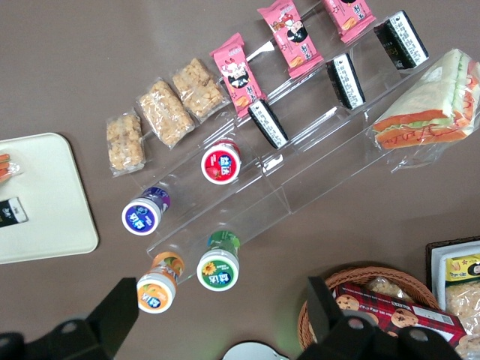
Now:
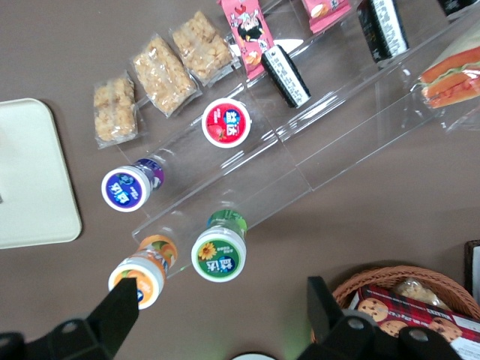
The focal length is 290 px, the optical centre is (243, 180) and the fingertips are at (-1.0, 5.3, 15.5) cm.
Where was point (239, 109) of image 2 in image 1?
[231, 154]
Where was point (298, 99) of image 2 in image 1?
[278, 142]
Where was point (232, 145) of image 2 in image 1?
[226, 182]
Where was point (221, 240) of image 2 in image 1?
[219, 260]
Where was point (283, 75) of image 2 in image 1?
[266, 124]
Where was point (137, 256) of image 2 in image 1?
[154, 272]
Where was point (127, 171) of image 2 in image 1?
[142, 203]
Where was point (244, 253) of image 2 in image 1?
[238, 268]
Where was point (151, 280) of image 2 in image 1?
[166, 290]
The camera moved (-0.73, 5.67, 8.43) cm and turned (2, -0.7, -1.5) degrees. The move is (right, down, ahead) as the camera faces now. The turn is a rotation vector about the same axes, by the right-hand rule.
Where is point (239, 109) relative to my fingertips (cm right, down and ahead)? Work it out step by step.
Same point in image 1: (231, 154)
Lens distortion: small
Without the rotation = (231, 154) rotated by (-2, 0.7, 1.5) degrees = (235, 164)
Shift in y = 164 - 109 = 55 px
Pixels from centre = 164 - 180 = -16 px
Depth = (focal length · move down - pixels from centre · move ahead) / shift = (290 · 5.67 - (-16) · 8.43) / 55 = (1644.3 - (-134.88)) / 55 = 1779.18 / 55 = 32.3 cm
Right of the camera = (x - centre x) · depth / focal length = (239 - 243) · 32.3 / 290 = -0.4 cm
Down from the camera = (y - centre y) · depth / focal length = (109 - 180) · 32.3 / 290 = -7.9 cm
From the fingertips = (right, down, depth) - fingertips = (-0.4, -7.9, 32.3) - (-1.0, 5.3, 15.5) = (0.6, -13.2, 16.8) cm
If I closed now, would that point be between the fingertips? no
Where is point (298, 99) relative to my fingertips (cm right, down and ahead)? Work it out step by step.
Same point in image 1: (278, 142)
Lens distortion: small
Without the rotation = (278, 142) rotated by (-2, 0.7, 1.5) degrees = (282, 153)
Shift in y = 153 - 99 = 54 px
Pixels from centre = 153 - 180 = -27 px
Depth = (focal length · move down - pixels from centre · move ahead) / shift = (290 · 5.67 - (-27) · 8.43) / 54 = (1644.3 - (-227.61)) / 54 = 1871.91 / 54 = 34.7 cm
Right of the camera = (x - centre x) · depth / focal length = (298 - 243) · 34.7 / 290 = 6.6 cm
Down from the camera = (y - centre y) · depth / focal length = (99 - 180) · 34.7 / 290 = -9.7 cm
From the fingertips = (right, down, depth) - fingertips = (6.6, -9.7, 34.7) - (-1.0, 5.3, 15.5) = (7.6, -15.0, 19.2) cm
If I closed now, would that point be between the fingertips? no
